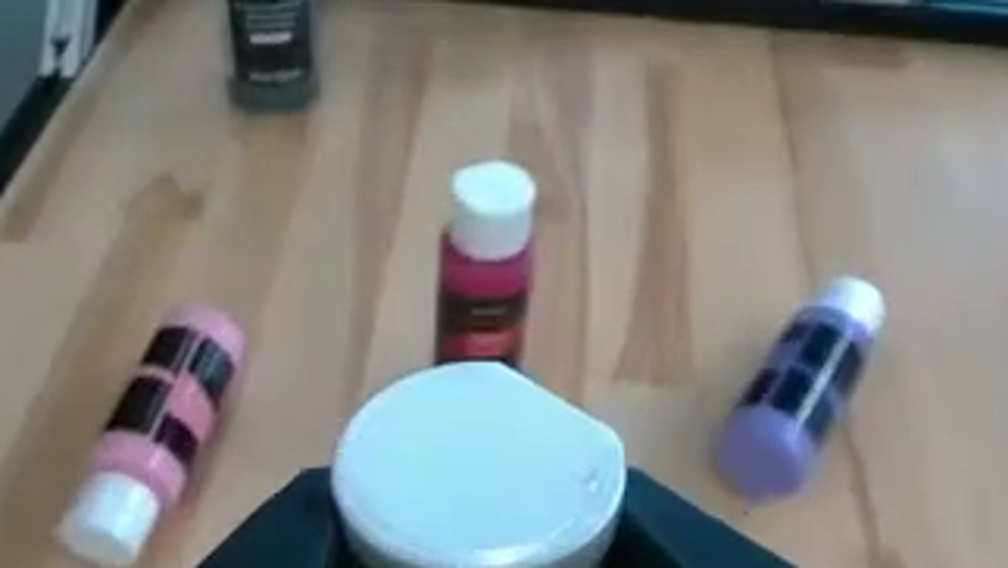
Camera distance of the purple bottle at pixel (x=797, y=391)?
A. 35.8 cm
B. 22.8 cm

A

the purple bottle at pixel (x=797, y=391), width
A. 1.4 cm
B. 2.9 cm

B

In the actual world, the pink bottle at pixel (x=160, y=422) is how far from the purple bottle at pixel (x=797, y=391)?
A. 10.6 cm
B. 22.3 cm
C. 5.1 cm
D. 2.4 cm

B

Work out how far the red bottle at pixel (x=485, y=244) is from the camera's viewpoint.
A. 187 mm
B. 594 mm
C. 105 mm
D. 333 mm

D

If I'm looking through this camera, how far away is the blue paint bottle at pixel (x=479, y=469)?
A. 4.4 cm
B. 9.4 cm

B

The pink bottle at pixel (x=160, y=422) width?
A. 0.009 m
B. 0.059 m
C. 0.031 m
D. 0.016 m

C

